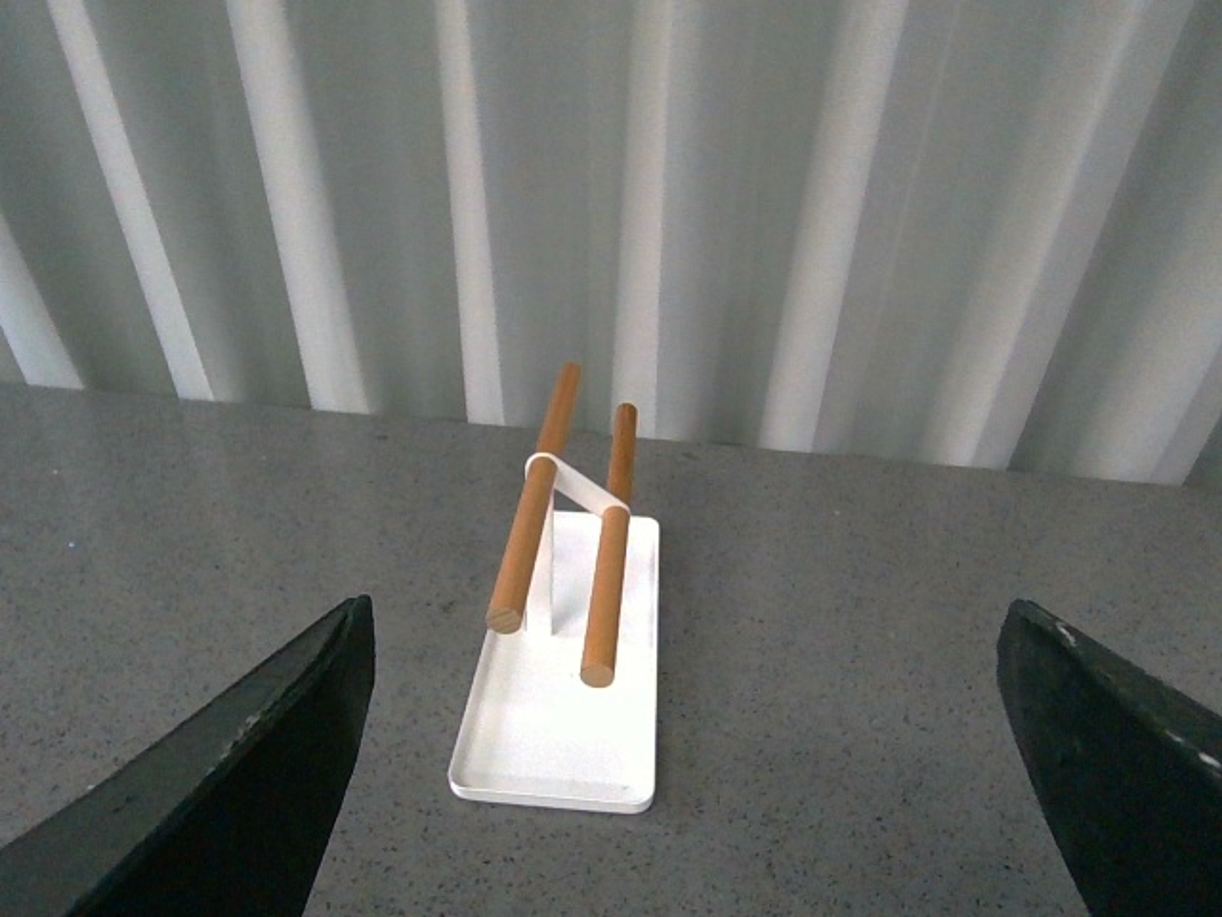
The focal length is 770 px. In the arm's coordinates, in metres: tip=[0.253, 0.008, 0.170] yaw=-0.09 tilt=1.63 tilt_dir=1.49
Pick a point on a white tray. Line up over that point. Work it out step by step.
White tray: at (564, 717)
Where the gripper would land: below the image
Error right in the image ≈ -0.029 m
Error up in the image ≈ 0.243 m
Image right, in the arm's axes = (cos(yaw), sin(yaw)) = (cos(-0.09), sin(-0.09)) = (0.996, -0.090)
Image up, in the arm's axes = (-sin(yaw), cos(yaw)) = (0.090, 0.996)
Move = error right * image right + error up * image up = -0.029 * (0.996, -0.090) + 0.243 * (0.090, 0.996) = (-0.007, 0.245) m
New position = tip + move = (0.253, 0.008) + (-0.007, 0.245) = (0.246, 0.253) m
Distance to move = sqrt((-0.007)^2 + 0.245^2) = 0.245 m
Lined up before the move (within 0.02 m)? 0.245 >= 0.02, so no
